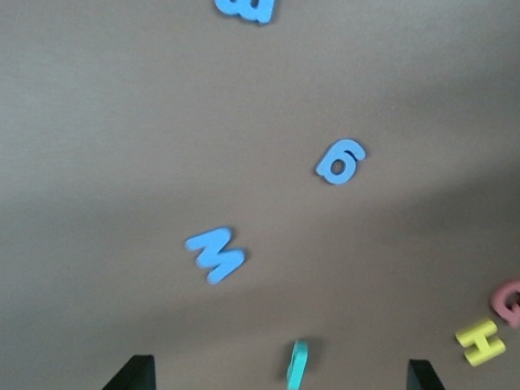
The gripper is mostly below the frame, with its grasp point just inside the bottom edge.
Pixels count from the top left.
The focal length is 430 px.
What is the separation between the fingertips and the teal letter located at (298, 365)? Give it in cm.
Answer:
Approximately 16 cm
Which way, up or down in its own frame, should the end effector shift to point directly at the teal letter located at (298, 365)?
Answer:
Down
